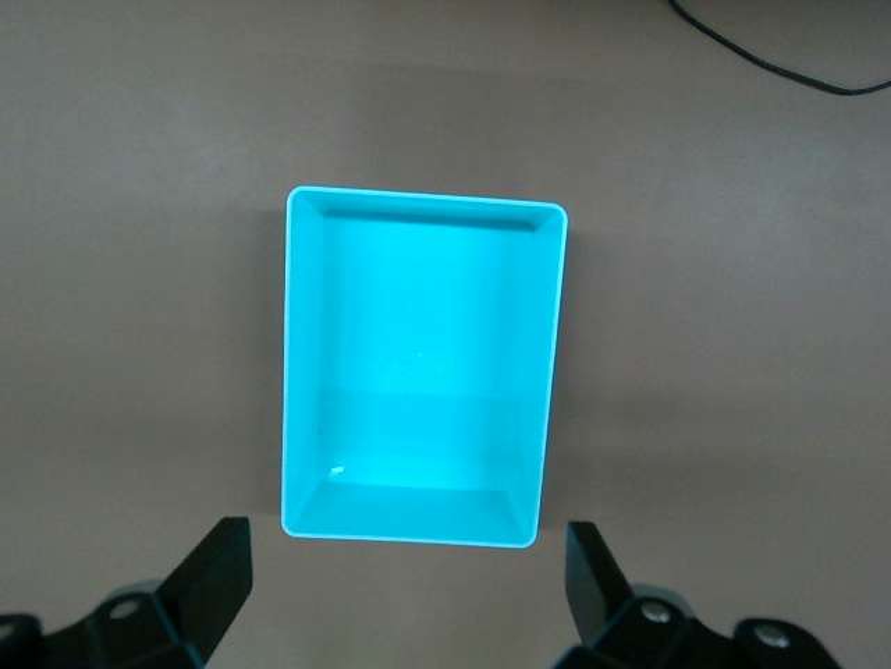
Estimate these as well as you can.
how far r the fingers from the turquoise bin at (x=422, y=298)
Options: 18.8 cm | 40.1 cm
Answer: 40.1 cm
